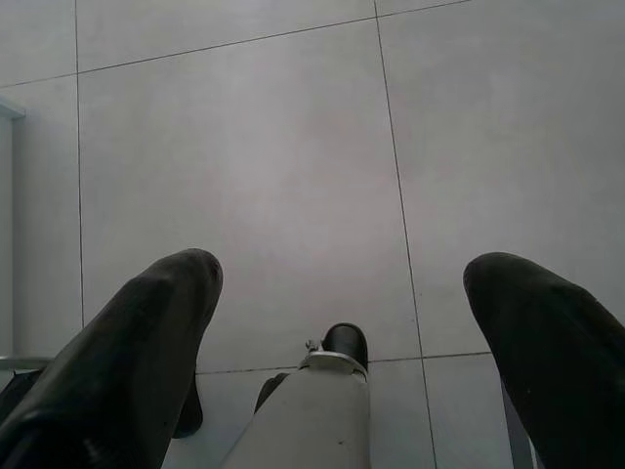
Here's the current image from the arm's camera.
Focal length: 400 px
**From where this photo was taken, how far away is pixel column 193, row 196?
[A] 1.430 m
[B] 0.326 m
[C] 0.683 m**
C

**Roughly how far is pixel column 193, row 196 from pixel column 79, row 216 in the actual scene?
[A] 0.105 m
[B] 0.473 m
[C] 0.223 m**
C

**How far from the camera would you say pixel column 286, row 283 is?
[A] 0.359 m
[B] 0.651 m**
B

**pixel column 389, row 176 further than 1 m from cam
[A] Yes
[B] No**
B

